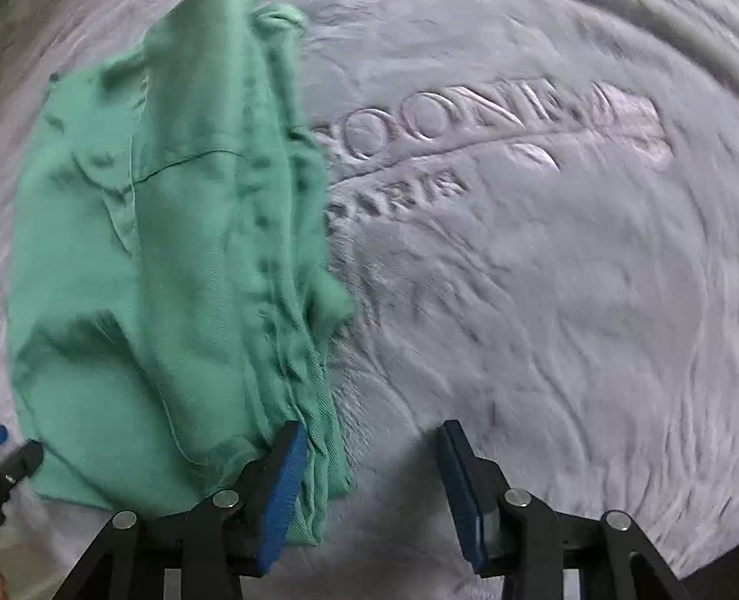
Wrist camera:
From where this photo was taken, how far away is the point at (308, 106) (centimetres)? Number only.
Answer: 14.1
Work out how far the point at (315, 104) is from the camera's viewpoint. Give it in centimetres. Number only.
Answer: 14.1
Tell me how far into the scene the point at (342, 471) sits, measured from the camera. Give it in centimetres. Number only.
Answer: 11.2
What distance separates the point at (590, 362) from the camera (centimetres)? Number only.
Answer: 10.0
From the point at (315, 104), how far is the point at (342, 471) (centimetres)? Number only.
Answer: 15.0
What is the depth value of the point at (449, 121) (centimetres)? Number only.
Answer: 12.7
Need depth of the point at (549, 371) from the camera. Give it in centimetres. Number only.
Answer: 10.3
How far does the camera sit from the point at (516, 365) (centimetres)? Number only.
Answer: 10.6
